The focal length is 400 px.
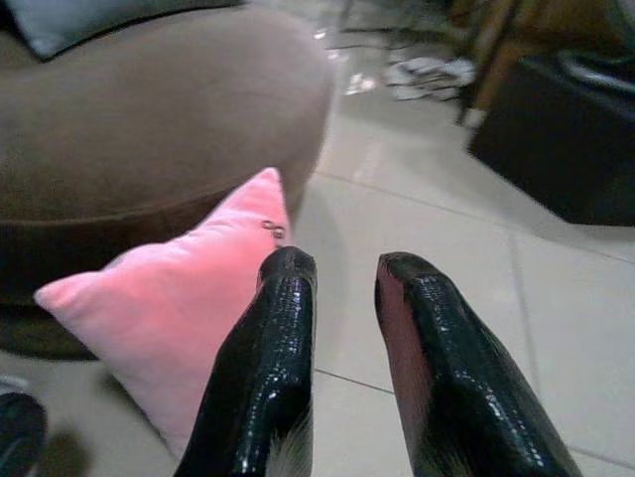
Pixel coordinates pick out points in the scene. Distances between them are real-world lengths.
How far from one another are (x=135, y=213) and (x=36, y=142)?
0.12 m

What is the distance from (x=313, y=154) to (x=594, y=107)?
0.70 meters

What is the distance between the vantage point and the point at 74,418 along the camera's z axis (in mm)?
564

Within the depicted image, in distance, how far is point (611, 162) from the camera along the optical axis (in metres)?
0.92

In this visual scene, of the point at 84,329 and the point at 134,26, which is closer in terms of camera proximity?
the point at 84,329

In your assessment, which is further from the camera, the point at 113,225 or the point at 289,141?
the point at 289,141

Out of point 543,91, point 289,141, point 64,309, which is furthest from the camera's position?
point 543,91

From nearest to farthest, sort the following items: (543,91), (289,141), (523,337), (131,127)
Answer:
(131,127) < (289,141) < (523,337) < (543,91)

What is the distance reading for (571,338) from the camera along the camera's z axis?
2.672 feet

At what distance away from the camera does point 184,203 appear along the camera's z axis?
0.44 meters

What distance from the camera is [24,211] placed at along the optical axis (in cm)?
38.6

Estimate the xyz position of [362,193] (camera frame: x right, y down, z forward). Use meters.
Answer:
(0.115, -0.106, 1.012)

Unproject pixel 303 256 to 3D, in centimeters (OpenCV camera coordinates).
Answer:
(-0.3, 0.5, 9.2)

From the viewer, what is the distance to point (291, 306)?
6.9cm

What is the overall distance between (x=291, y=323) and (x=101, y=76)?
0.54m

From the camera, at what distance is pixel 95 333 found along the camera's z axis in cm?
35.9

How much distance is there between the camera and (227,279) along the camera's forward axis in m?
0.41

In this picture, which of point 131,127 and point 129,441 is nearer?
point 131,127

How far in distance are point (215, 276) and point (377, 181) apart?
726mm

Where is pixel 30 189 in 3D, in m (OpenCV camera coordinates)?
(-0.278, -0.045, 0.391)

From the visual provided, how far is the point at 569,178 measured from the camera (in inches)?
39.77

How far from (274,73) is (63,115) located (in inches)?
10.95

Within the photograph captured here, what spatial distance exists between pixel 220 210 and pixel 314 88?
29.6cm
